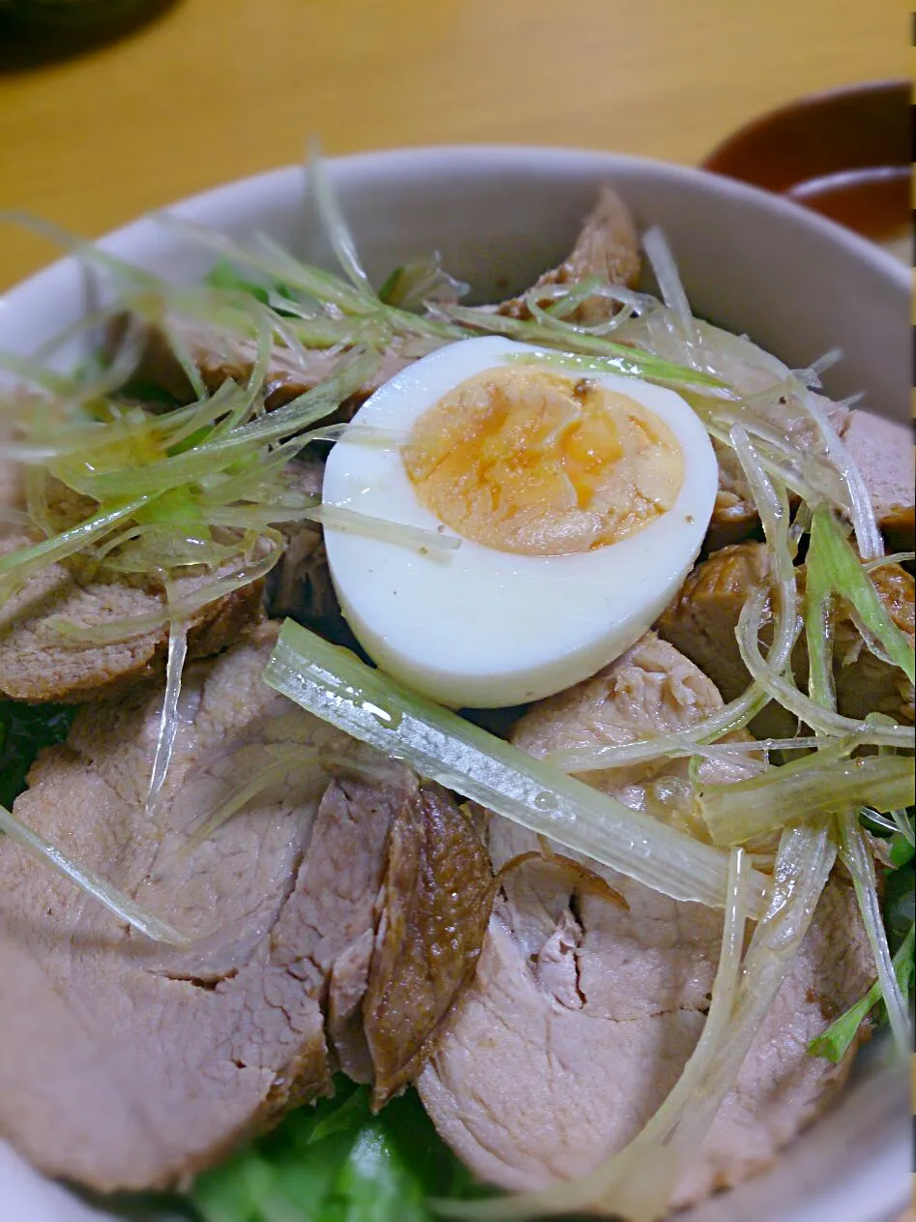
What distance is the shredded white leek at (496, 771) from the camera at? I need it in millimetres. 143 mm
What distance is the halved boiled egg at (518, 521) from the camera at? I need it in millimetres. 152 mm
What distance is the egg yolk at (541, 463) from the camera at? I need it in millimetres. 154 mm
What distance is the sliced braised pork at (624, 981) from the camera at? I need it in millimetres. 142 mm
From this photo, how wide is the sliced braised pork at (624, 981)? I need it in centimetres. 5.9 cm
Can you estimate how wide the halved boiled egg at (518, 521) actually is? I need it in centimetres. 4.4 cm
